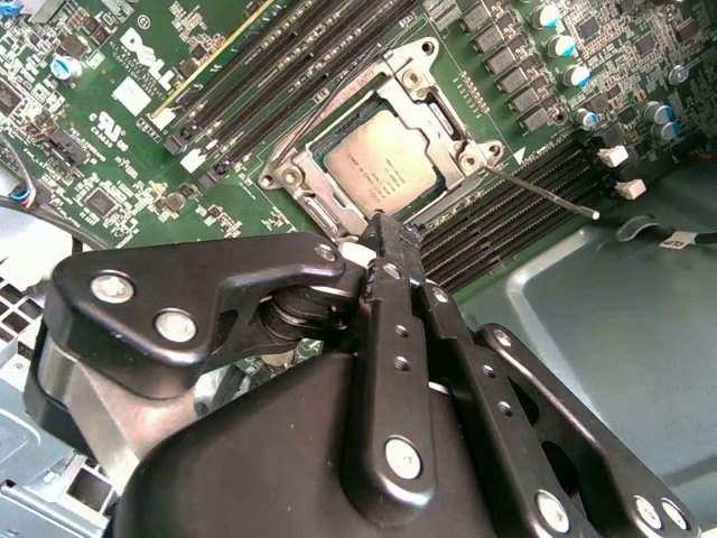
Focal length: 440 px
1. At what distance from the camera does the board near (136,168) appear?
21.4 centimetres
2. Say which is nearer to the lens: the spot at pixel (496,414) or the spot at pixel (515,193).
the spot at pixel (496,414)
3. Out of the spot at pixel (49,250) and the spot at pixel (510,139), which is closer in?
the spot at pixel (510,139)
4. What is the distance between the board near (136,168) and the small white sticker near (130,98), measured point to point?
3.3 centimetres
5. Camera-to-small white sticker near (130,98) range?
19.8 centimetres
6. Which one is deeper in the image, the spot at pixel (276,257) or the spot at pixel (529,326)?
the spot at pixel (529,326)
